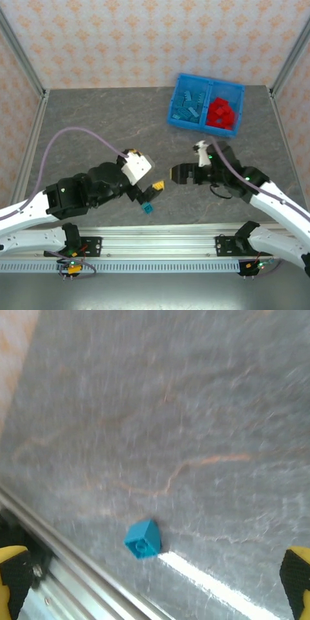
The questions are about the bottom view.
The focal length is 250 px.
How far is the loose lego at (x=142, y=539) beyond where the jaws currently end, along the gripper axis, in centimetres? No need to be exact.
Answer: 15 centimetres more.
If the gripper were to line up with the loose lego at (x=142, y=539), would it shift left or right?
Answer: Left for the loose lego at (x=142, y=539).
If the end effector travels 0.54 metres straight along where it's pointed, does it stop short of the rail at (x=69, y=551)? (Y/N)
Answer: N
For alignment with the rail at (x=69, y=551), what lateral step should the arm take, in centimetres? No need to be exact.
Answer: 13 centimetres to the left to line up with the rail at (x=69, y=551).
